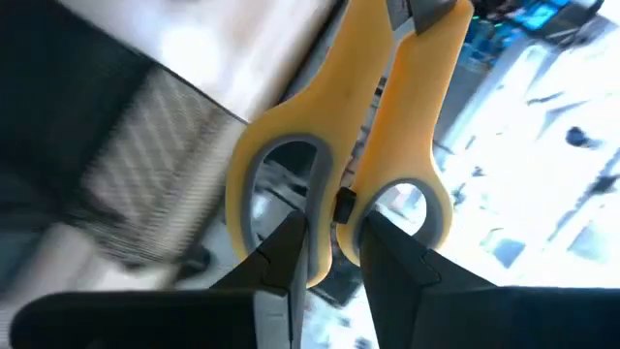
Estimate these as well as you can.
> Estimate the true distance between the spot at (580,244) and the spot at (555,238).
6 inches
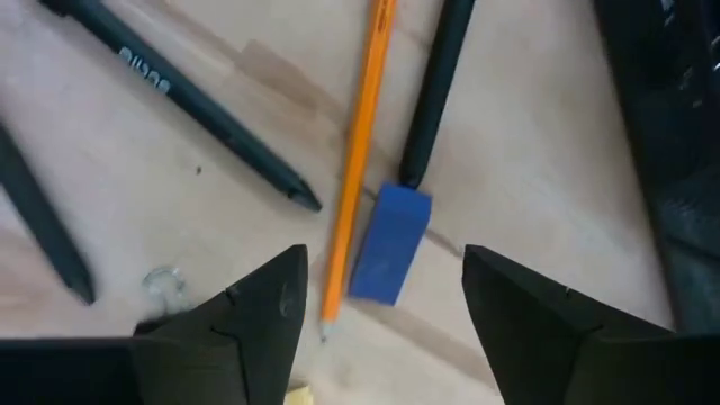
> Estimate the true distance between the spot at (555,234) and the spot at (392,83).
4 inches
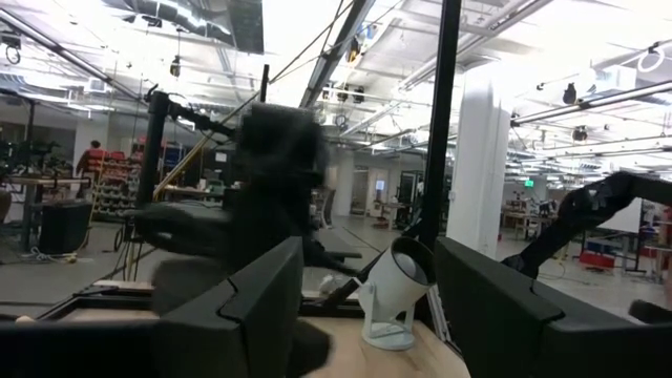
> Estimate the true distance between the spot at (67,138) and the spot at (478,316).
236 inches
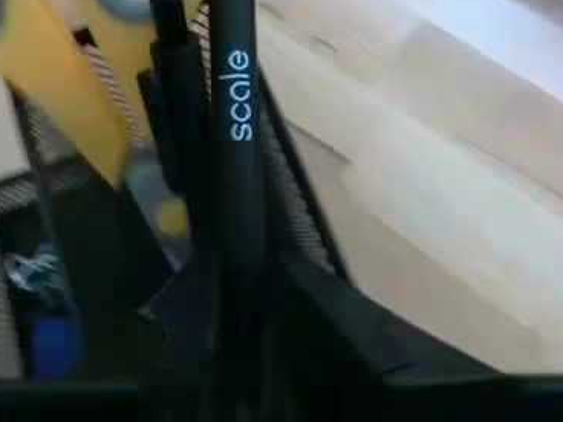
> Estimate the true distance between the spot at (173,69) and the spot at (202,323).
2 inches
